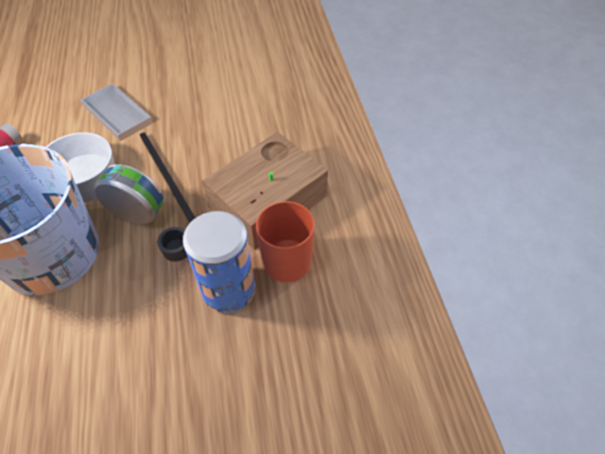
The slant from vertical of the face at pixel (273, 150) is 89°.
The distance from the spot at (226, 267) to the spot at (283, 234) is 14cm.
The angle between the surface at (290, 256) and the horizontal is 89°.
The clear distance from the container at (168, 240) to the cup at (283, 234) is 9cm.
